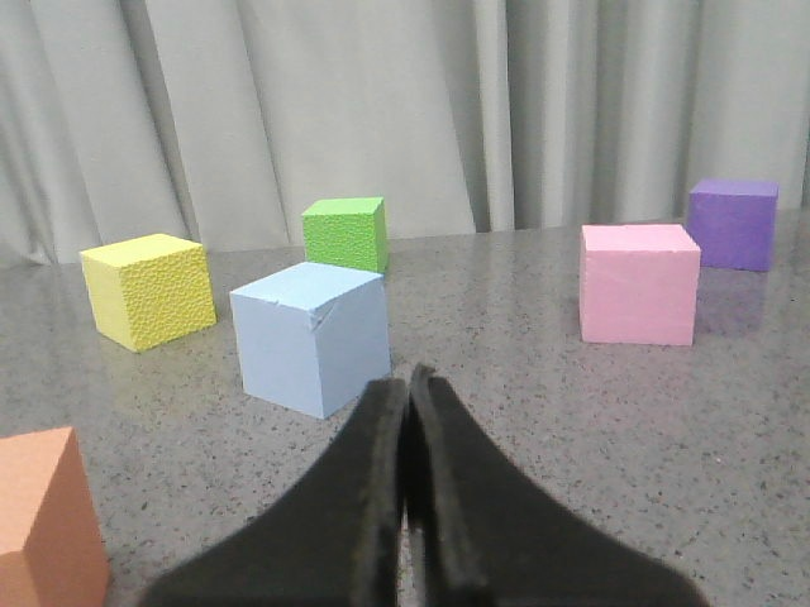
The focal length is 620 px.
Euclidean distance the orange cube at pixel <44, 525> to the green cube at pixel <344, 233>: 35.5 cm
3D distance between the pink cube at pixel <638, 283> and the yellow cube at pixel <147, 290>: 30.9 cm
the yellow cube at pixel <147, 290> real width: 8.6 cm
